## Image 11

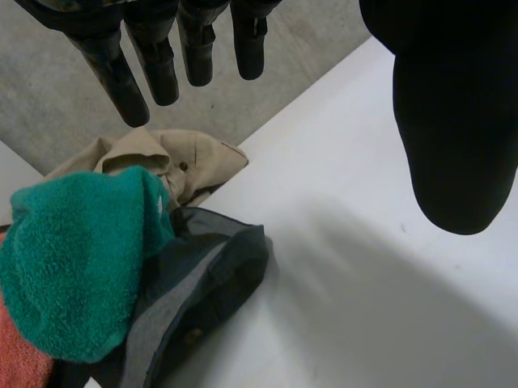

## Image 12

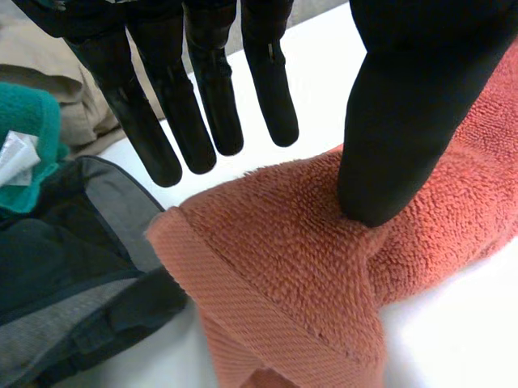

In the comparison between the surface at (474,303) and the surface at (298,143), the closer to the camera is the surface at (474,303).
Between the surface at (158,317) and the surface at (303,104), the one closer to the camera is the surface at (158,317).
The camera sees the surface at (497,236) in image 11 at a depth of 173mm.
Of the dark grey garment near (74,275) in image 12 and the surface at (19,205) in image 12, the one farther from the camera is the surface at (19,205) in image 12.
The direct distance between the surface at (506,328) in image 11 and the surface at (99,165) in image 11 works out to 453mm.
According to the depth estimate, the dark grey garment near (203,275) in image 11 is 207mm from the camera.
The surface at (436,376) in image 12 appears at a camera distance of 134mm.
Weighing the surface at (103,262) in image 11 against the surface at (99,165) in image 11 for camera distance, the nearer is the surface at (103,262) in image 11.
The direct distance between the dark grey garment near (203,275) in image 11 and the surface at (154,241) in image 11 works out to 115mm.
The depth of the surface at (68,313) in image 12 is 131mm.
